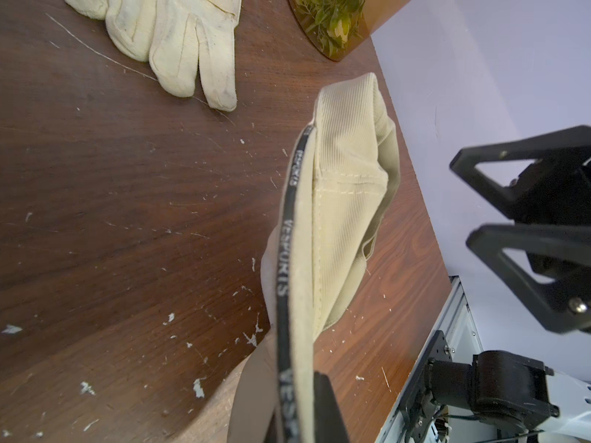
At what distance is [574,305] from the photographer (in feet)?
0.43

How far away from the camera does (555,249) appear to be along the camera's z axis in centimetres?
12.1

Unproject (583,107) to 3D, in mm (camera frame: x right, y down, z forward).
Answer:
(475, -177, 421)

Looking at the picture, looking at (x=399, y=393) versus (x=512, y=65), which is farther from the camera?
(x=512, y=65)

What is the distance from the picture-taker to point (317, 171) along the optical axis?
111 millimetres

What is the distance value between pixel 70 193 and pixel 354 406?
337 mm

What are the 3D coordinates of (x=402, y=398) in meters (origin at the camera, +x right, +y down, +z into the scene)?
(0.160, 0.250, 0.355)

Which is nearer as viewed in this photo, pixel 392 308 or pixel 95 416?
pixel 95 416

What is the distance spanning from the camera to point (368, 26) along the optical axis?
393 mm

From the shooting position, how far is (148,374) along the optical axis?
16.7cm

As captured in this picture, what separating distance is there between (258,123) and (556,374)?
0.49 m

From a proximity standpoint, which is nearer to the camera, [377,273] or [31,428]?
[31,428]

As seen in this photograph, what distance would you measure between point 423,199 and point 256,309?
505 mm

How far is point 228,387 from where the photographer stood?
198mm

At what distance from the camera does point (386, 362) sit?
1.140ft

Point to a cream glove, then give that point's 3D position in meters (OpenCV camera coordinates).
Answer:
(180, 47), at (-0.103, -0.145, 0.235)

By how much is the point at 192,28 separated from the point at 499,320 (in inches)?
30.94

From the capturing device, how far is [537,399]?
296 millimetres
